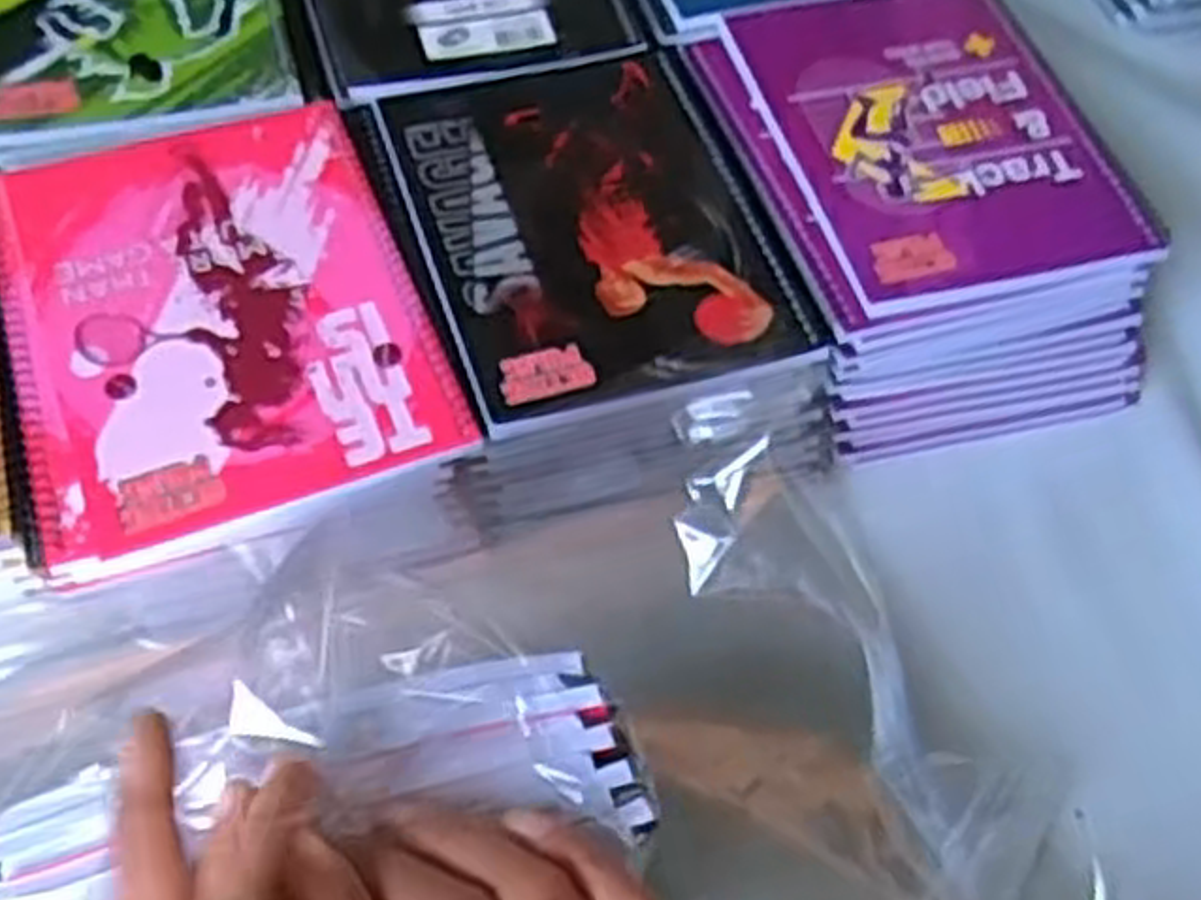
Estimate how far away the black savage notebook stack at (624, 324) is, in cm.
61.4
